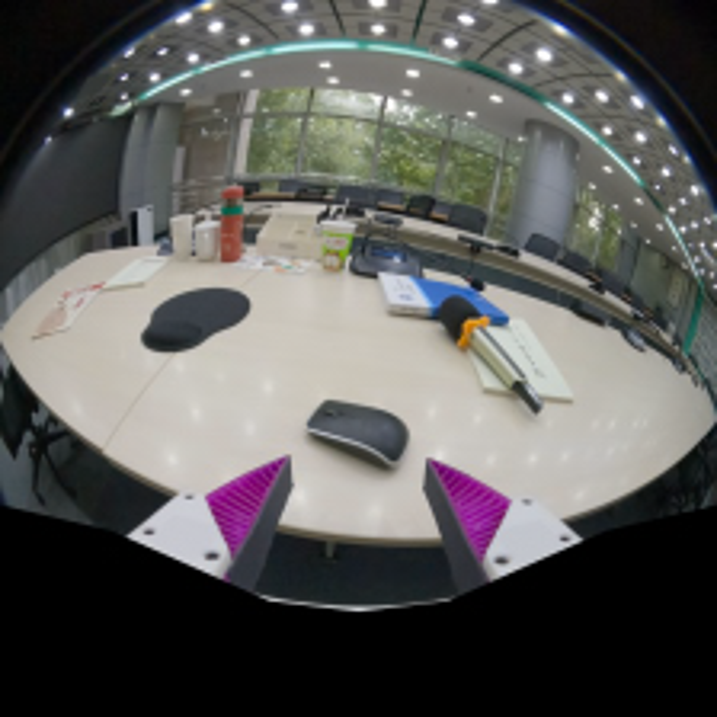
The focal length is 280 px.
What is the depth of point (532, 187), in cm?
288.4
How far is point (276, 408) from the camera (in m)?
0.31
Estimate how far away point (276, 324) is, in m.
0.47
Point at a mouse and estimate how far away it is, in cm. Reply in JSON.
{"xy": [376, 436], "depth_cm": 26.9}
